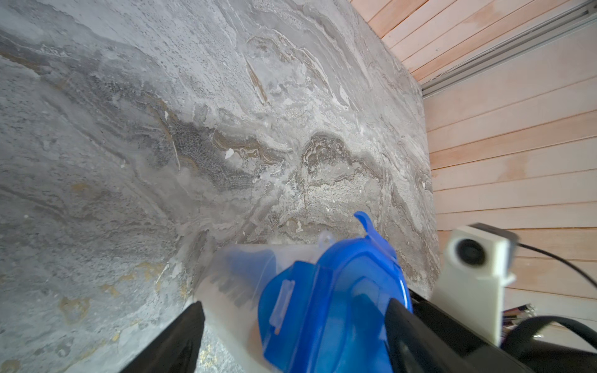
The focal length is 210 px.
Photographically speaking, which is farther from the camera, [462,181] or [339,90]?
[462,181]

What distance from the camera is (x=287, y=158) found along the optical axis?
26.7cm

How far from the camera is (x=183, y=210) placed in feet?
0.600

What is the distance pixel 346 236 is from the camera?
0.320 metres

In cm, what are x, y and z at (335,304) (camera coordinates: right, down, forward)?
(1.9, 4.6, 9.2)

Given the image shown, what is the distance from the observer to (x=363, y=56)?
436 millimetres

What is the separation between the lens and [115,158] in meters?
0.159

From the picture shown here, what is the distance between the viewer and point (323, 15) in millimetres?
363

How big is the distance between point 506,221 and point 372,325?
0.686 metres

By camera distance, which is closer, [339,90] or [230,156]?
[230,156]

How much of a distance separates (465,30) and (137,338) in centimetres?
82.4

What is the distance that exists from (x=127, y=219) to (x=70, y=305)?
5.7 centimetres

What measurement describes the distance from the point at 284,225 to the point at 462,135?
0.678 metres

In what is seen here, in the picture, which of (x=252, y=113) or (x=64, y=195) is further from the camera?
(x=252, y=113)

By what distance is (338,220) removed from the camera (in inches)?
12.37

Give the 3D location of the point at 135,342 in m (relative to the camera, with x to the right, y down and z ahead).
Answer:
(-0.114, 0.103, 0.151)

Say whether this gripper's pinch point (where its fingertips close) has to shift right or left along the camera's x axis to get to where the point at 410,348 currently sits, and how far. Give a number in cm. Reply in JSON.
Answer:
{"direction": "right", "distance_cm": 4.2}

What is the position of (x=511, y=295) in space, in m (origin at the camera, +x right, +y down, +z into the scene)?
(0.550, 0.244, 0.522)

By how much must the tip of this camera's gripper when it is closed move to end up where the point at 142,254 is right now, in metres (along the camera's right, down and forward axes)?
(-0.116, -0.005, 0.066)

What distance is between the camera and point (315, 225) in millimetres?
281

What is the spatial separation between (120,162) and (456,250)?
0.275 m

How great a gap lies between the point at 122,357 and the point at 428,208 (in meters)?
0.640

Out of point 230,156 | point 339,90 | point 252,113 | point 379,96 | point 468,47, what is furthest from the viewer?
point 468,47

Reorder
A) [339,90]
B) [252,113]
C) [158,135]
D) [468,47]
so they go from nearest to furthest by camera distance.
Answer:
[158,135] < [252,113] < [339,90] < [468,47]

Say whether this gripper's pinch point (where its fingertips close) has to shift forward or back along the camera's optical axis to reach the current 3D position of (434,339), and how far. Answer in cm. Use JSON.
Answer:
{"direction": "back", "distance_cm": 2.6}

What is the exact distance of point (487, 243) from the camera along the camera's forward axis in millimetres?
157

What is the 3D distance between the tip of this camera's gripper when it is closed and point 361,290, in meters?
0.033
